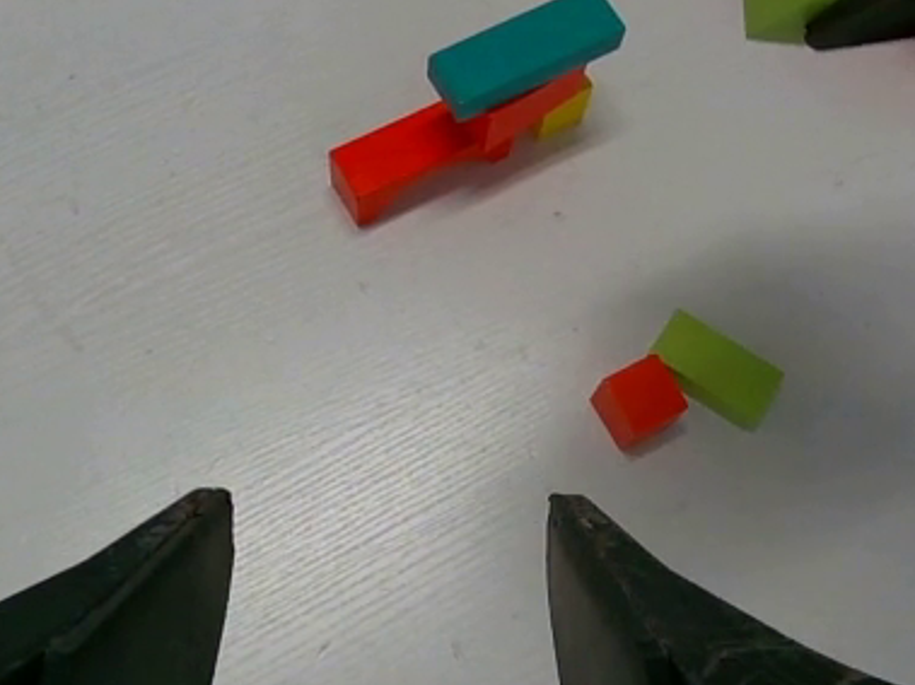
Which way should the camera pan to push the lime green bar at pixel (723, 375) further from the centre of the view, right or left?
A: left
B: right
A

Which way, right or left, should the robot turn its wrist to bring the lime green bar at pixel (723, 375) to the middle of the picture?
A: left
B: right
B

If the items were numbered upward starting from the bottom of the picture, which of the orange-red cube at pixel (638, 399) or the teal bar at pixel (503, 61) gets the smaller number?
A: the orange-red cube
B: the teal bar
A

